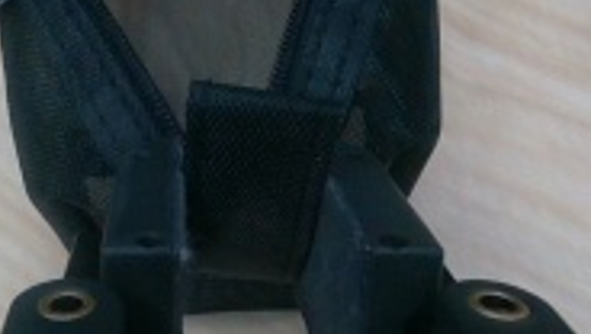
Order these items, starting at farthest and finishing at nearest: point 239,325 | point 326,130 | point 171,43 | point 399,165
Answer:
1. point 171,43
2. point 239,325
3. point 399,165
4. point 326,130

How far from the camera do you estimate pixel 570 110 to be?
0.19m

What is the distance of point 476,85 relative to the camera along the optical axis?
0.19 m

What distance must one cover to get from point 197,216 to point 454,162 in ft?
0.33

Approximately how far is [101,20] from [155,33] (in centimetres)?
9.8

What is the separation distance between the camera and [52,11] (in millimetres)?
106

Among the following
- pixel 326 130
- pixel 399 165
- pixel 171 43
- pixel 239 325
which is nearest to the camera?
pixel 326 130

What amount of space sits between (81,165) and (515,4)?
5.68 inches

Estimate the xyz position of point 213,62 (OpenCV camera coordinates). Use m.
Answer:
(-0.023, -0.029, 0.192)

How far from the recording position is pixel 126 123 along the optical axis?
9.9 centimetres

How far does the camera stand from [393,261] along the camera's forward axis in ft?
0.26

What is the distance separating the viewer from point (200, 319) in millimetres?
155

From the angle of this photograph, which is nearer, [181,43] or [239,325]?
[239,325]

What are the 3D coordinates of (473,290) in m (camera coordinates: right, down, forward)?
(0.018, 0.013, 0.078)

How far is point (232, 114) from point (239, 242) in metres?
0.02

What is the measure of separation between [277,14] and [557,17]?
0.08 m

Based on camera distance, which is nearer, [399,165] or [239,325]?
[399,165]

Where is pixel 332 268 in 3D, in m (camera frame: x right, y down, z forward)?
(0.004, 0.012, 0.088)

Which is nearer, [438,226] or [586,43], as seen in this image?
[438,226]

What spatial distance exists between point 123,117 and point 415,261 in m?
0.05

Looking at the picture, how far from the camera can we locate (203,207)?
0.303 feet

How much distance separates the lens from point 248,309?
155mm

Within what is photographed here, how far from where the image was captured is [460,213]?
0.566ft
